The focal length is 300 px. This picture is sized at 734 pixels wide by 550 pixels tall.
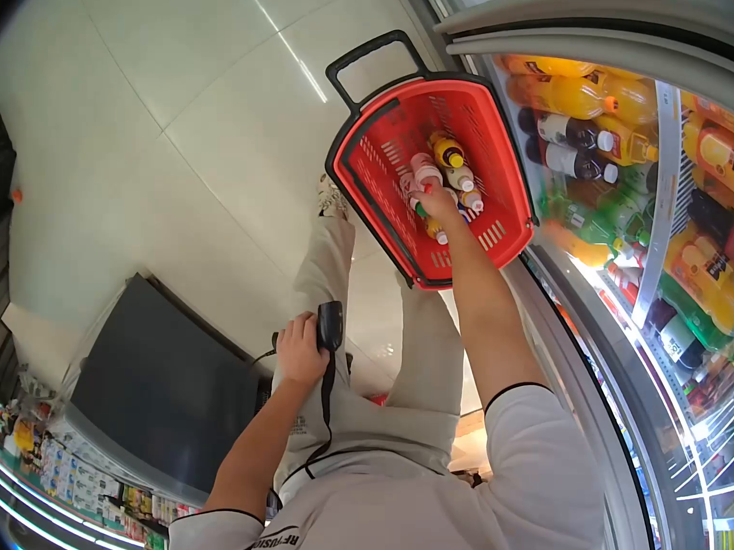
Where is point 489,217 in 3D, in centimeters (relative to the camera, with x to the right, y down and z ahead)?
(32.3, -15.3, 72.3)

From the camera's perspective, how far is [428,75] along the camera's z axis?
40.1cm

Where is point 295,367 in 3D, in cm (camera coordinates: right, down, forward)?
(-13.0, 16.6, 50.2)

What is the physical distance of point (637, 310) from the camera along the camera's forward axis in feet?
1.56

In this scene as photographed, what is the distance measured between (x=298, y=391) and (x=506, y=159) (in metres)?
0.58

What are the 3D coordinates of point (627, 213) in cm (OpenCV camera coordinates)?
(61.2, -14.8, 47.9)

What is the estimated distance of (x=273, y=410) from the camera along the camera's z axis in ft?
1.43

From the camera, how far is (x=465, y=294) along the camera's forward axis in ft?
1.33

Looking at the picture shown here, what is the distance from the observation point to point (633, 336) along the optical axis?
51.9cm

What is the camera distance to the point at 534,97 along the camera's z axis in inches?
17.90

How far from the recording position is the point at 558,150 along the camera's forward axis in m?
0.52

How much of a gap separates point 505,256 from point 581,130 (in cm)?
36.2

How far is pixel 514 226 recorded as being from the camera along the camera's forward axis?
25.28 inches

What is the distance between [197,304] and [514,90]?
1389 millimetres

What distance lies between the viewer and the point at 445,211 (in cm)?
51.3

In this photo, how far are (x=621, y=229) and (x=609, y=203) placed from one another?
84mm

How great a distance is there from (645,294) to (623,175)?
30.2 cm
